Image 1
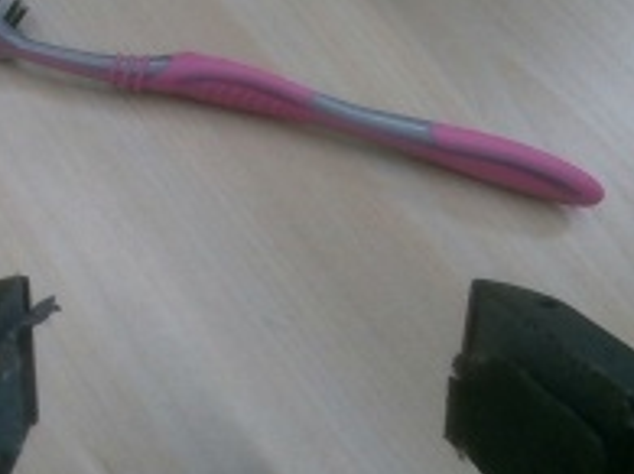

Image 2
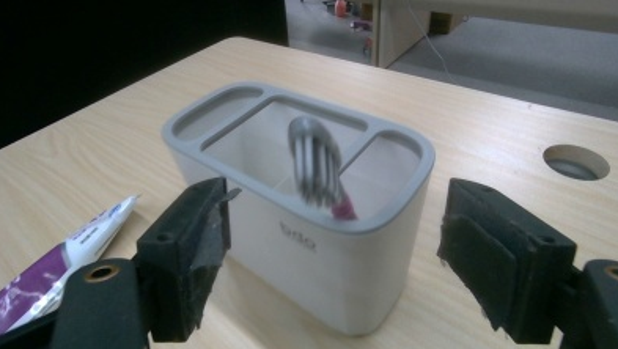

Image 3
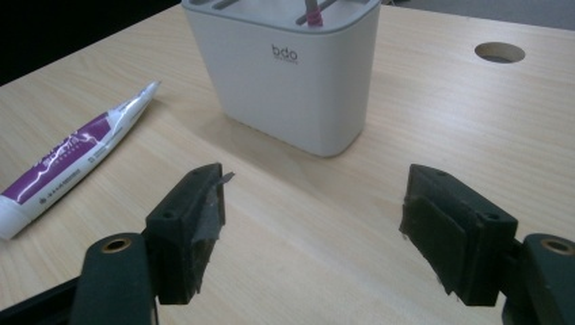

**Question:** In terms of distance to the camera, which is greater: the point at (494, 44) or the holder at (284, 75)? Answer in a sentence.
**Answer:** Of the pair the point at (494, 44) and the holder at (284, 75), the one farther out is the point at (494, 44).

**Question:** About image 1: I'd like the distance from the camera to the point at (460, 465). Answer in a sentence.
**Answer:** Relative to the camera, the point at (460, 465) sits at a depth of 0.160 m.

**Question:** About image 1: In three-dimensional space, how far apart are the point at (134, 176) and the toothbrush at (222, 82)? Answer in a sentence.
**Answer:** distance from the point at (134, 176) to the toothbrush at (222, 82) is roughly 0.033 m

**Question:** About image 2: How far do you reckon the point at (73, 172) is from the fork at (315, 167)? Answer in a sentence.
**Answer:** Taking depth into account, the point at (73, 172) and the fork at (315, 167) are 0.382 m apart.

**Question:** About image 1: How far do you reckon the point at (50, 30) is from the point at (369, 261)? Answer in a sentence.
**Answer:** The segment joining the point at (50, 30) and the point at (369, 261) has a length of 0.104 m.

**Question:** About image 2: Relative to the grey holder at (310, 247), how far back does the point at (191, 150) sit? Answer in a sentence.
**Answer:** From the camera, the point at (191, 150) is more distant than the grey holder at (310, 247) by 0.027 m.

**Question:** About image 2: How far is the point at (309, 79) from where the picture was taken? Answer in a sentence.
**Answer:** The camera sees the point at (309, 79) at a depth of 0.469 m.

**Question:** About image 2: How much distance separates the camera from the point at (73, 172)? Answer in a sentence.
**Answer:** The distance from the camera to the point at (73, 172) is 0.366 m.

